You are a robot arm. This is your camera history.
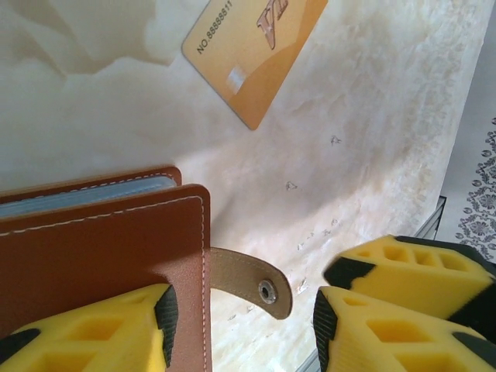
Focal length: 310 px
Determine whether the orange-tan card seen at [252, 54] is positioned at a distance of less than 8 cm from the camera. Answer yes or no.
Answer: No.
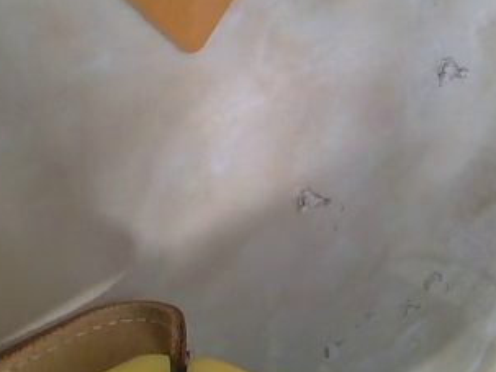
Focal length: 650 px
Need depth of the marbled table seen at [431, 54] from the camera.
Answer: Approx. 15.5 cm.
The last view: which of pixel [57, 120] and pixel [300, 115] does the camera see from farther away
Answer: Pixel [300, 115].
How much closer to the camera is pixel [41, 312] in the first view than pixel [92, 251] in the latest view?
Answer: 3.2 cm.
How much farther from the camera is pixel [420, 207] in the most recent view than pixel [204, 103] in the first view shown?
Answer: 5.9 cm.
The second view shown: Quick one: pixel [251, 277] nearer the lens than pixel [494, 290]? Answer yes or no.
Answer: Yes.
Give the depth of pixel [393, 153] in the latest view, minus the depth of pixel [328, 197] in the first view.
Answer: -6.8 cm.
